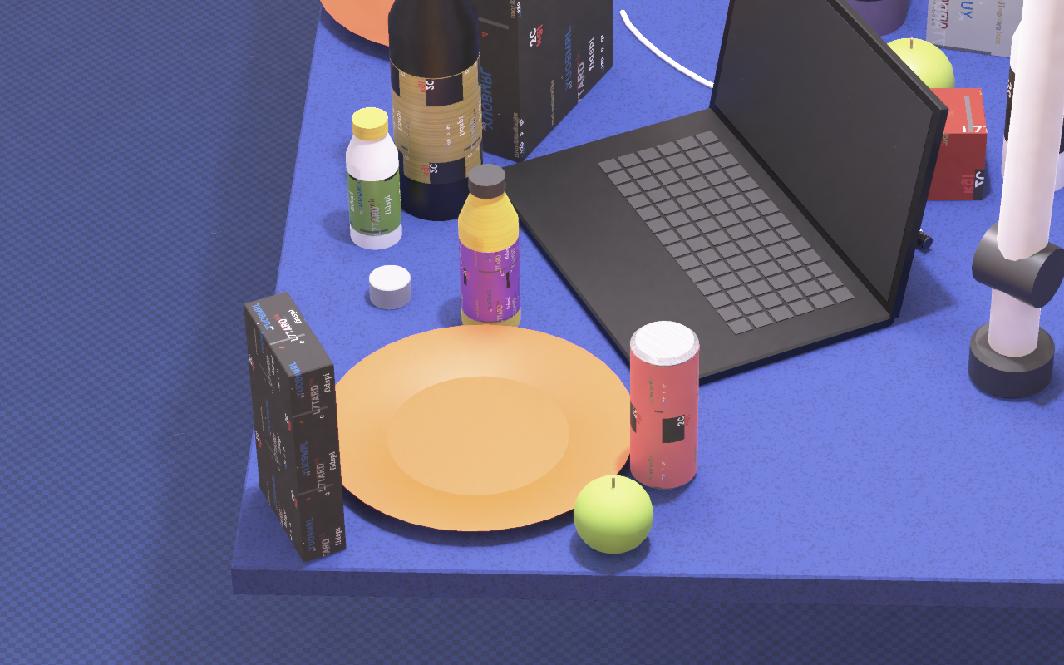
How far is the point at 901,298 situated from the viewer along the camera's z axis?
2.905 meters

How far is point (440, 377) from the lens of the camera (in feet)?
9.421

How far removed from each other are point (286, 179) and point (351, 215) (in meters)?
1.466

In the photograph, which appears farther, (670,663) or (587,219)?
(670,663)

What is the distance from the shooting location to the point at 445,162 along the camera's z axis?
300.4 cm

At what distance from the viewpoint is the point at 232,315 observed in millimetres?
4250

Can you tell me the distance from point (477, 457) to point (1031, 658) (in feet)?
3.809

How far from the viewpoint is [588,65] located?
10.402 ft

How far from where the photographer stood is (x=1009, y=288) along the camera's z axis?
109.56 inches

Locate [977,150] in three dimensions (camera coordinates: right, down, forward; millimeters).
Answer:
(381, -155, 3019)

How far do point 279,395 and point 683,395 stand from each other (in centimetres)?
31.3

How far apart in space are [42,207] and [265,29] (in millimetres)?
466

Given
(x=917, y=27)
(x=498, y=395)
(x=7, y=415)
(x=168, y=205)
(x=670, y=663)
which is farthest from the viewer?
(x=168, y=205)

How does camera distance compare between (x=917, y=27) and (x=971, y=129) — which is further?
(x=917, y=27)

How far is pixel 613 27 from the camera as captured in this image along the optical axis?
10.725 feet

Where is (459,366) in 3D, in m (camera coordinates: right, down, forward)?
(-0.059, 0.027, 2.879)

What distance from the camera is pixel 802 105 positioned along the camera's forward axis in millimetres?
2995
